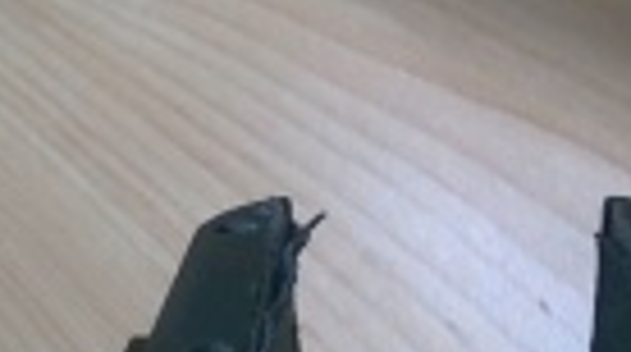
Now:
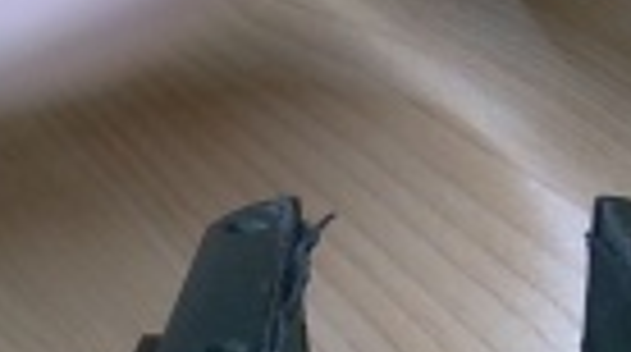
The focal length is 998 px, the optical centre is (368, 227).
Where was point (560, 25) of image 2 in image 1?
out of view
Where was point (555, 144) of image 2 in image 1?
[423, 37]
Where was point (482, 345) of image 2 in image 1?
[362, 214]
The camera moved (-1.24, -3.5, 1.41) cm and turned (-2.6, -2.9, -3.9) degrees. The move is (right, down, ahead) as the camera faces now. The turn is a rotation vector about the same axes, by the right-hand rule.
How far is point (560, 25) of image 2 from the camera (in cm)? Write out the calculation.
In image 1: out of view, so can't triangulate
Depth ≈ 22.9 cm
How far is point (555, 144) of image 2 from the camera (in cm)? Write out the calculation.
In image 1: (423, 37)
Lens distortion: small
Without the rotation = (423, 37) rotated by (2.6, 2.9, 3.9) degrees = (489, -5)
Disparity in y = -5 − 144 = -149 px
Pixels from centre = -5 − 227 = -232 px
Depth = (focal length × move down − pixels from centre × move ahead) ÷ disparity = (998 × (-3.5) − (-232) × 1.41) ÷ (-149) = (-3493 − (-327.12)) ÷ (-149) = -3165.88 ÷ (-149) = 21.2 cm
